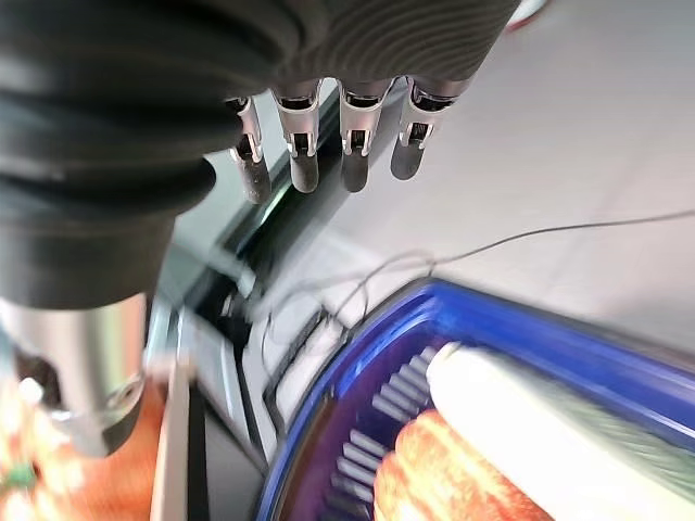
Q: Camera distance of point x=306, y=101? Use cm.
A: around 12.7 centimeters
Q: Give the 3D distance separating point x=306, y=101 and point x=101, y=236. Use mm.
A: around 97 millimeters
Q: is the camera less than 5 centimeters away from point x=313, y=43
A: no
